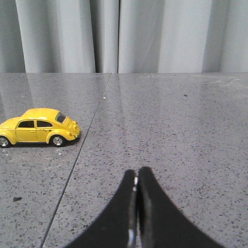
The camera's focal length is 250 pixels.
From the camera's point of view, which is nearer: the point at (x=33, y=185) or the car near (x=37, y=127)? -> the point at (x=33, y=185)
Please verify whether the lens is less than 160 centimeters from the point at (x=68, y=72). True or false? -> true
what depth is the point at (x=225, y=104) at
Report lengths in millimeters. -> 456 millimeters
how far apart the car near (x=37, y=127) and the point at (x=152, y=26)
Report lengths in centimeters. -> 45.5 centimeters
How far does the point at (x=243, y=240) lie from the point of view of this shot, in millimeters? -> 195 millimeters
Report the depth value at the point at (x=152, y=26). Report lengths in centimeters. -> 65.3 centimeters
